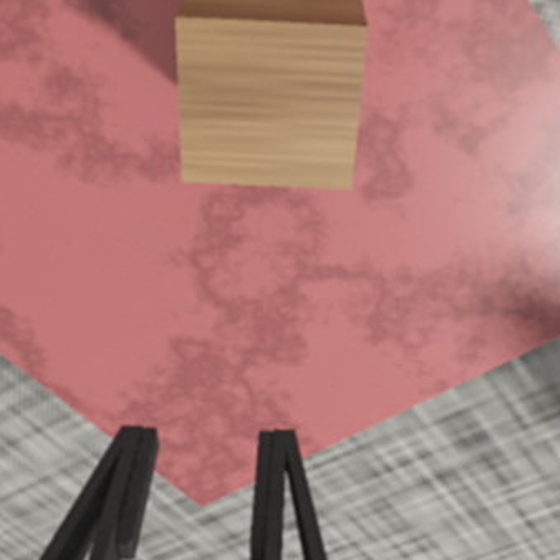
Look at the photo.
1. How far past the fingertips, in the pointing direction, is the cube? Report lengths in centimetres.
7 cm.
2. Say the move that gets the fingers lined up with the cube. Report lengths in centimetres.
Jog 1 cm right and 3 cm up.
3. what is distance of the point at [282, 317] to the camera
Report lengths in centimetres.
The depth is 25 cm.
4. tcp to the point at [330, 504] along the approach axis, how far
Report lengths in centimetres.
Still 11 cm.
5. What lateral offset do the fingertips have to make up to be aligned with the point at [330, 504]? Report lengths in centimetres.
Should be 3 cm right.
6. Measure how far the point at [330, 504] sits above or below the gripper's centerline in the wrist view. Report lengths in centimetres.
Nudge it 18 cm down.
